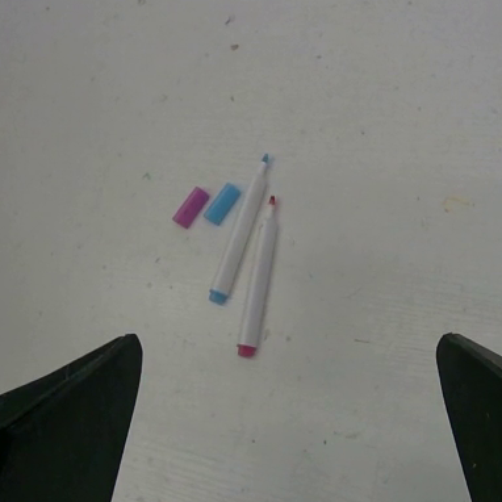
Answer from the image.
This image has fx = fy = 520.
Q1. lateral offset of the purple cap at <188, 208> from the gripper fingers in meters? Format: JSON Positive means left.
A1. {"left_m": 0.074}

Q2. What's the distance from my viewpoint to the purple cap at <188, 208> in meters? Format: JSON
A2. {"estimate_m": 0.372}

Q3. Please tell me the depth of the blue cap at <220, 201> as seen from the camera. Measure in meters. Format: JSON
A3. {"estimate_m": 0.369}

Q4. Horizontally speaking, is the blue cap at <220, 201> right of the tool tip? Format: JSON
A4. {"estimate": false}

